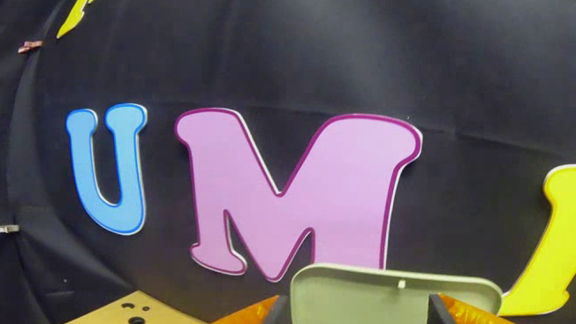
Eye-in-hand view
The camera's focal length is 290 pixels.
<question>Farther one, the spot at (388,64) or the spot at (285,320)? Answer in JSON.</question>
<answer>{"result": "spot at (388,64)"}</answer>
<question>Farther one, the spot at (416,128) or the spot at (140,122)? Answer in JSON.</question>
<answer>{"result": "spot at (140,122)"}</answer>
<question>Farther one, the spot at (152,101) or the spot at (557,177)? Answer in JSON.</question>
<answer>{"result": "spot at (152,101)"}</answer>
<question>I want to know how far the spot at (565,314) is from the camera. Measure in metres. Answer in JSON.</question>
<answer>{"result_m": 0.224}</answer>
